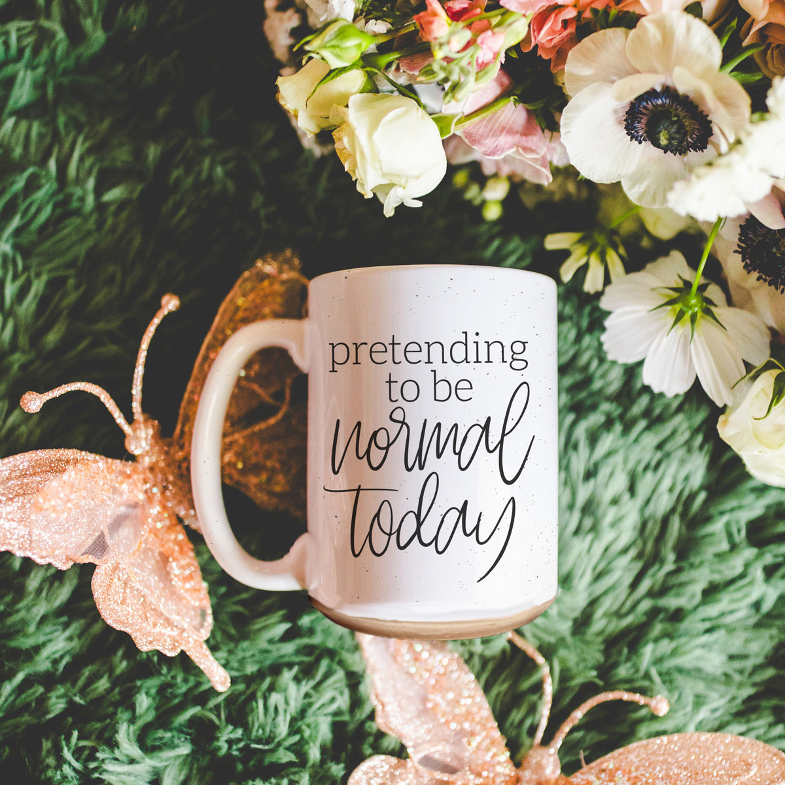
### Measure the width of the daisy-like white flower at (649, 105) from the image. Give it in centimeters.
About 5.8 centimeters.

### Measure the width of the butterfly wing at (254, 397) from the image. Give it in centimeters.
About 4.5 centimeters.

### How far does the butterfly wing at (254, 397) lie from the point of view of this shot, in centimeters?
Around 37.4 centimeters.

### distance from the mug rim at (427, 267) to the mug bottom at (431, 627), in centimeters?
Around 11.5 centimeters.

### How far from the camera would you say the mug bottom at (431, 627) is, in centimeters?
It's about 31.5 centimeters away.

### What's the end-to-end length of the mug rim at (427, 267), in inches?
3.0 inches or so.

